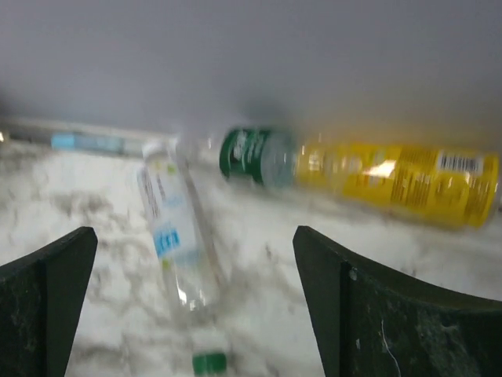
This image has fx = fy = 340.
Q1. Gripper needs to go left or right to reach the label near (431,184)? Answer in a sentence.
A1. To reach the label near (431,184), the hand has to go right.

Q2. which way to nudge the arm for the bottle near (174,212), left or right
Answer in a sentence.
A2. Measured against the claw, the bottle near (174,212) lies left.

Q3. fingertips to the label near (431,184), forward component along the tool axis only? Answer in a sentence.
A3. Along the gripper's pointing direction, the label near (431,184) lies ahead of the fingertips by 107 mm.

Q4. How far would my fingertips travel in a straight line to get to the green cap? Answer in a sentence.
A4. From the end effector fingertips to the green cap it is 215 mm.

